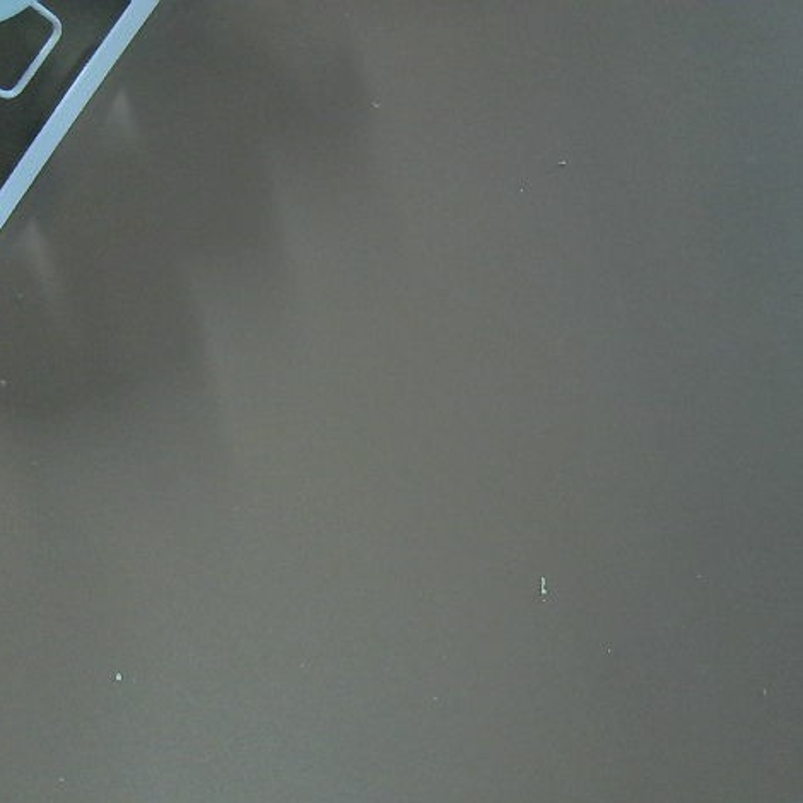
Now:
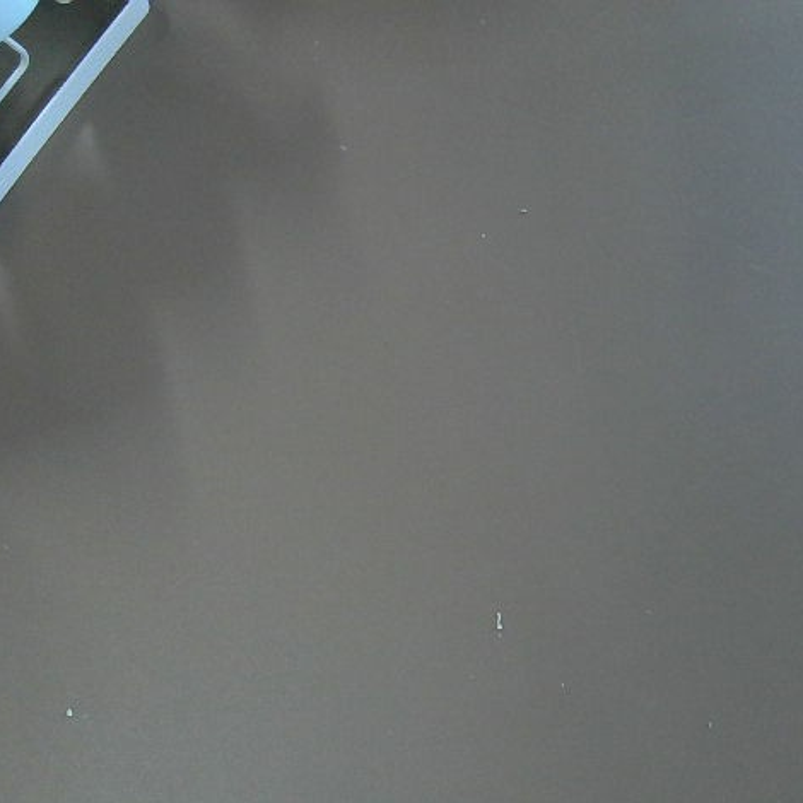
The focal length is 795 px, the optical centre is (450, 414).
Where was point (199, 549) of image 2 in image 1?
[240, 514]
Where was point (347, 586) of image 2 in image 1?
[388, 551]
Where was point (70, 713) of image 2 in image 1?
[119, 676]
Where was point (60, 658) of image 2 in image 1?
[108, 623]
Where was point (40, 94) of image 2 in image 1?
[73, 63]
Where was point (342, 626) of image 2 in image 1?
[384, 590]
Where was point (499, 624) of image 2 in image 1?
[543, 589]
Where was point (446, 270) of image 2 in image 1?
[482, 227]
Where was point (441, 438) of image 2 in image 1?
[480, 399]
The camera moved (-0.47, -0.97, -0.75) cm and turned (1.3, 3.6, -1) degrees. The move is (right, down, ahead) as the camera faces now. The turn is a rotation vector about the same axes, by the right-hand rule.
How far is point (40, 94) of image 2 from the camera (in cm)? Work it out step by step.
In image 1: (73, 63)
Lens distortion: small
Corrected for the turn = (73, 63) rotated by (-1.3, -3.6, 1) degrees = (20, 66)
Shift in y = 66 − 94 = -28 px
Pixels from centre = 66 − 414 = -348 px
Depth = (focal length × move down − pixels from centre × move ahead) / shift = (795 × (-0.97) − (-348) × (-0.75)) / (-28) = (-771.15 − 261) / (-28) = -1032.15 / (-28) = 36.9 cm
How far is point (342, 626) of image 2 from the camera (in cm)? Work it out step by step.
In image 1: (384, 590)
Lens distortion: small
Corrected for the turn = (384, 590) rotated by (-1.3, -3.6, 1) degrees = (330, 609)
Shift in y = 609 − 626 = -17 px
Pixels from centre = 609 − 414 = 195 px
Depth = (focal length × move down − pixels from centre × move ahead) / shift = (795 × (-0.97) − 195 × (-0.75)) / (-17) = (-771.15 − (-146.25)) / (-17) = -624.9 / (-17) = 36.8 cm
